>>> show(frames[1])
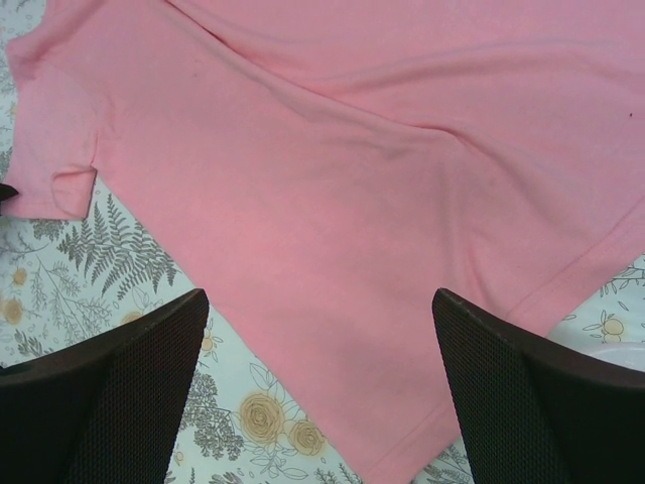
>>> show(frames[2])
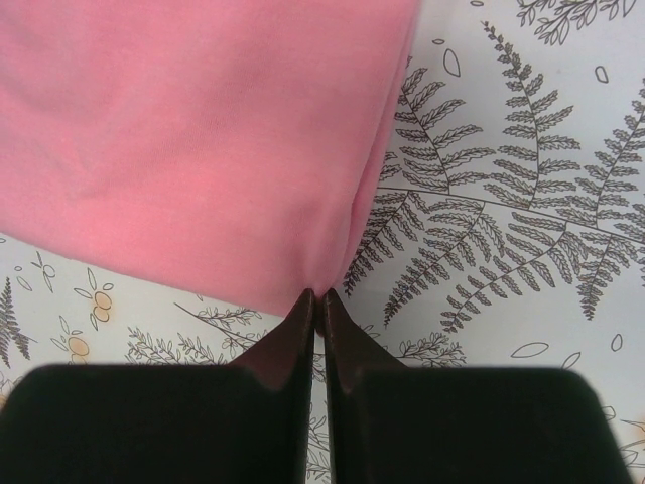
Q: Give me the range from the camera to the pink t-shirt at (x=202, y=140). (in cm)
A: Its depth is about 13.5 cm.
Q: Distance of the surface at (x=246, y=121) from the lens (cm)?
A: The depth is 13.0 cm.
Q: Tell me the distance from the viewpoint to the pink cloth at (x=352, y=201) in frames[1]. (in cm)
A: Roughly 30.2 cm.
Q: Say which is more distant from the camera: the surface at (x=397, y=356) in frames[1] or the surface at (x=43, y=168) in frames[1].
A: The surface at (x=43, y=168) in frames[1], it's more distant.
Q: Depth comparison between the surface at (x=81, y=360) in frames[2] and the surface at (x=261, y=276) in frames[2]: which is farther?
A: Looks like the surface at (x=81, y=360) in frames[2].
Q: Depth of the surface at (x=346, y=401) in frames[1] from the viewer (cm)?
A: That's 29.5 cm.
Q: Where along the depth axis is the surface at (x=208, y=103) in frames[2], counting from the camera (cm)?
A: Maybe 13.0 cm.
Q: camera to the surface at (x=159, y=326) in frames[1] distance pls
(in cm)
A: Maybe 10.6 cm.
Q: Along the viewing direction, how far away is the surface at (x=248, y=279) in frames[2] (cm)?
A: Roughly 15.2 cm from the viewpoint.
